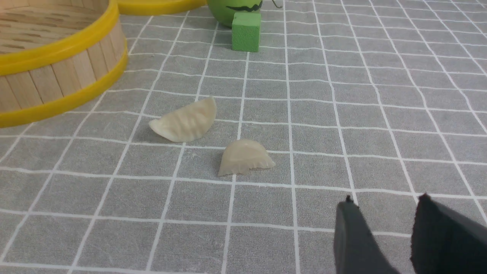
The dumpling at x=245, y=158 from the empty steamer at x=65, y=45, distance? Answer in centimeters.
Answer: 18.9 cm.
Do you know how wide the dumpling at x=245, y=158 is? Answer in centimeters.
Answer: 4.1 cm.
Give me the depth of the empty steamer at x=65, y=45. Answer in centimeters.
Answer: 30.8 cm.
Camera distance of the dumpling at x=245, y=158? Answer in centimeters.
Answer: 30.2 cm.
